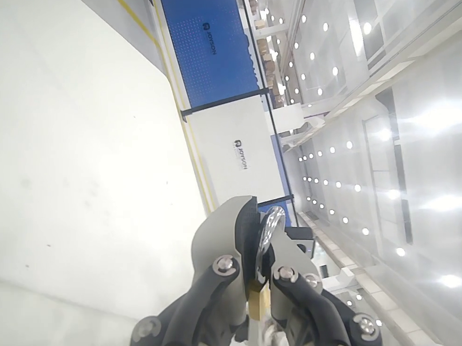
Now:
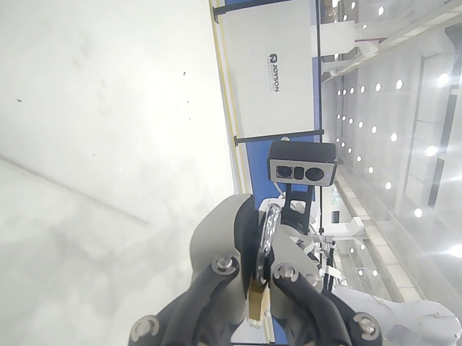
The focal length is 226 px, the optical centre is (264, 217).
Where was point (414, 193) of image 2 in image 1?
[391, 234]
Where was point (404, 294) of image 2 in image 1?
[414, 339]
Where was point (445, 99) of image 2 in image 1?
[392, 150]
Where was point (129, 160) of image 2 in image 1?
[125, 267]
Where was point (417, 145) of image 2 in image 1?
[380, 191]
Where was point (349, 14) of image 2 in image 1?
[295, 98]
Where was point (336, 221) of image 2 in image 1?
[325, 275]
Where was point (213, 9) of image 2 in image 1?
[181, 111]
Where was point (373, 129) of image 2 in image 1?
[337, 184]
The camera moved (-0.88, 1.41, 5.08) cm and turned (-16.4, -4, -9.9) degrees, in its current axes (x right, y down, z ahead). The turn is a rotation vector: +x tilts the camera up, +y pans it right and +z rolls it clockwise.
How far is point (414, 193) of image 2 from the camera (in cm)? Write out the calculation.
Same point in image 1: (391, 234)
Lens distortion: small
With the camera's turn undone = (391, 234) rotated by (16.4, 4, 9.9) degrees = (414, 193)
Disparity in x = 414 − 414 = 0 px, too small to triangulate
Depth ≈ 509.2 cm
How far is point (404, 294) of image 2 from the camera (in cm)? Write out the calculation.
Same point in image 1: (414, 339)
Lens distortion: too large to triangulate
Depth ≈ 508.6 cm
